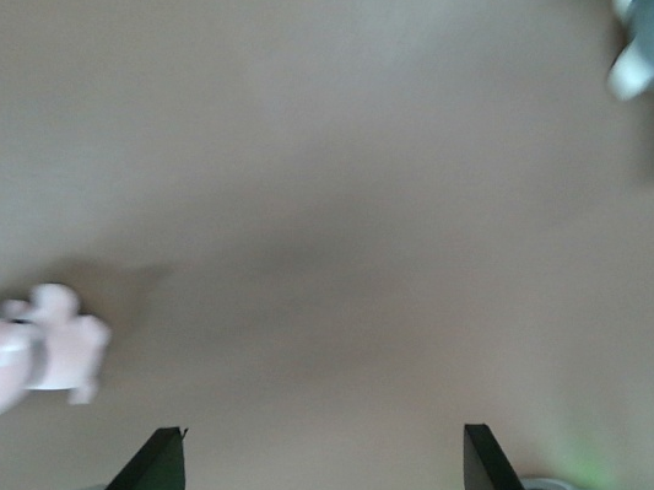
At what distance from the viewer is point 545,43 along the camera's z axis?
45.9cm

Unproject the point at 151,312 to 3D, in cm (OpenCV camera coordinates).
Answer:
(-21.0, 8.2, 58.1)

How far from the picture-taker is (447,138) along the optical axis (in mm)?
494

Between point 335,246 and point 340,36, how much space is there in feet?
0.713

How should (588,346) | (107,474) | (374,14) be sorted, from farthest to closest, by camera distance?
(107,474)
(588,346)
(374,14)

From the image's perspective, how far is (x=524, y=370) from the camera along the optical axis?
574mm

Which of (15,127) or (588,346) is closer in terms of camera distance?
(15,127)

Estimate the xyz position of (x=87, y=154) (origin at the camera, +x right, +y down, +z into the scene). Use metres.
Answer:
(-0.256, -0.097, 0.526)

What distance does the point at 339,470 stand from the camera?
640mm

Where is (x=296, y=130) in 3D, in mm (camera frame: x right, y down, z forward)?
(-31, -119, 503)

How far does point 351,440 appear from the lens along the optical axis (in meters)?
0.622

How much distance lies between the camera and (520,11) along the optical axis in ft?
1.483

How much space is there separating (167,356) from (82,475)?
9.56 inches

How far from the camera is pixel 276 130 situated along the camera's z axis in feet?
1.654

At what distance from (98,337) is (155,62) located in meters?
0.324

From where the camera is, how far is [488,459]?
0.394 ft

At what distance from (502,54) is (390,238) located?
8.64 inches

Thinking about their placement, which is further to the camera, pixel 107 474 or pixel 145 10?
pixel 107 474

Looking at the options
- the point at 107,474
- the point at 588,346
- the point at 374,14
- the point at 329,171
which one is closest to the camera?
the point at 374,14

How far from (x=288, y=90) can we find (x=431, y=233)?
8.48 inches

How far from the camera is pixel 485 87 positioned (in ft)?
1.561

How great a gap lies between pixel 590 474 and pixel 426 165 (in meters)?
0.489
